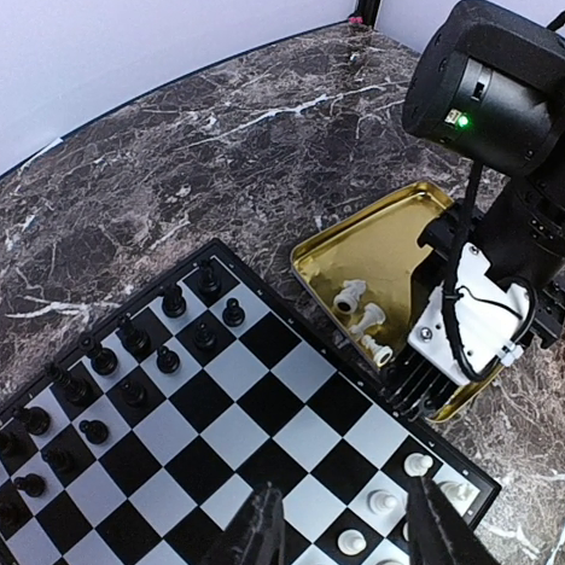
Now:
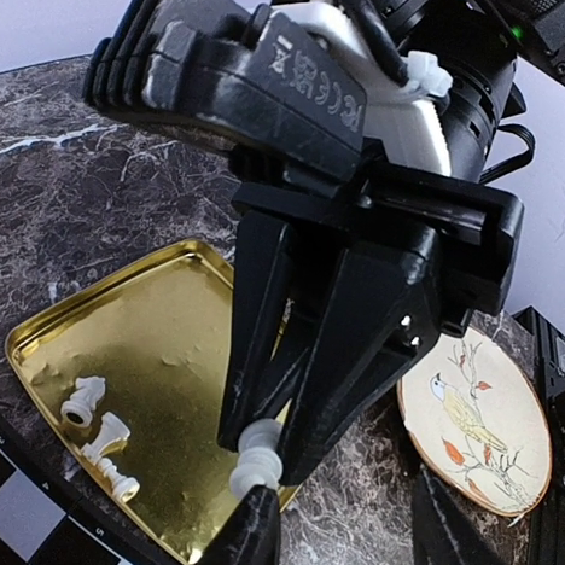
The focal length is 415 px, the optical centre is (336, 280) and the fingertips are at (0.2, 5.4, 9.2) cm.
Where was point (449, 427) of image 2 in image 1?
out of view
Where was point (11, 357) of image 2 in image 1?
[294, 268]
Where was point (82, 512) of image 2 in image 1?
[349, 369]
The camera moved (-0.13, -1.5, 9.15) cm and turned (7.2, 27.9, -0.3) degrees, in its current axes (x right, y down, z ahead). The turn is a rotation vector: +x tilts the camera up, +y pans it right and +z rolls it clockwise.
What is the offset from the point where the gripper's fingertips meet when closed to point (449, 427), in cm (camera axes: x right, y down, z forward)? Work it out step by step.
Same point in image 1: out of view, so can't triangulate
Depth ≈ 32.4 cm
Right of the camera ≈ 9.5 cm
Down from the camera ≈ 12.4 cm
From the fingertips = (right, down, depth) - fingertips = (9.5, 12.4, 32.4) - (0.2, 5.4, 9.2) = (9.3, 7.0, 23.2) cm
Would the fingertips close on that exact spot? no
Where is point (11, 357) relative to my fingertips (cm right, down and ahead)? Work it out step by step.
Same point in image 1: (294, 268)
Lens distortion: too large to triangulate
Depth ≈ 17.7 cm
Right of the camera ≈ -17.9 cm
Down from the camera ≈ 4.3 cm
From the fingertips = (right, down, depth) - fingertips = (-17.9, 4.3, 17.7) - (0.2, 5.4, 9.2) = (-18.1, -1.1, 8.5) cm
Would the fingertips close on that exact spot? no
